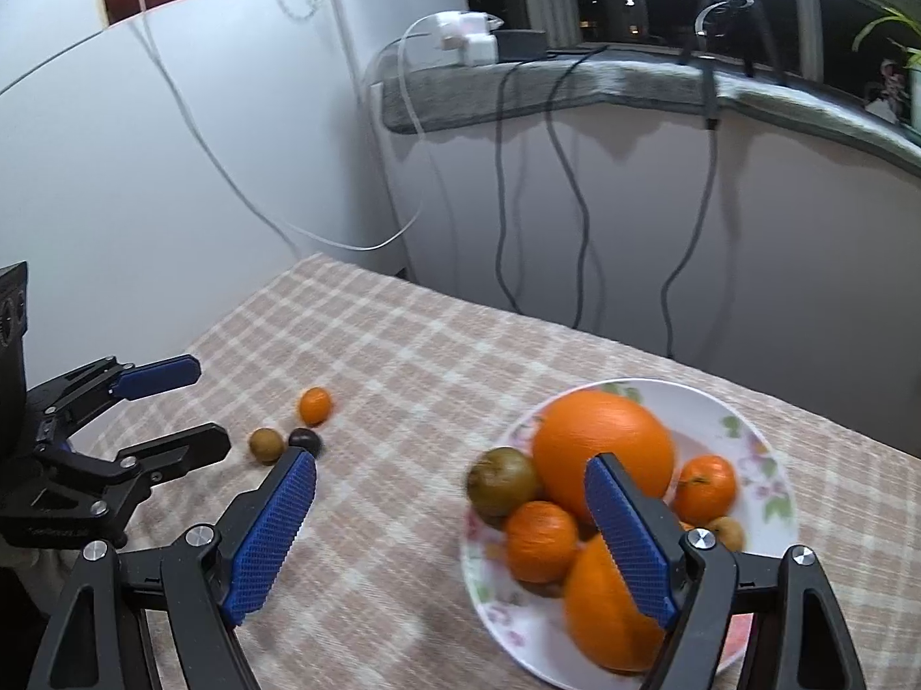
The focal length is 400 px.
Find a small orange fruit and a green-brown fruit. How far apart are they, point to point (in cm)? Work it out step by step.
Small orange fruit: at (315, 405), depth ≈ 28.8 cm
Green-brown fruit: at (502, 479), depth ≈ 17.1 cm
Difference across the image ≈ 12.4 cm
Depth difference = 28.8 - 17.1 = 11.7 cm
Total distance = sqrt(difference across the image^2 + depth difference^2) = sqrt(12.4^2 + 11.7^2) = 17.0 cm
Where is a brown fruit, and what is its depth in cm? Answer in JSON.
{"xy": [266, 444], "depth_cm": 26.6}
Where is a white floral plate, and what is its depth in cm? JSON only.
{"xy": [742, 427], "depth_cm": 18.3}
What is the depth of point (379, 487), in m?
0.244
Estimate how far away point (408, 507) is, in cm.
23.1
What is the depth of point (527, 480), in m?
0.173
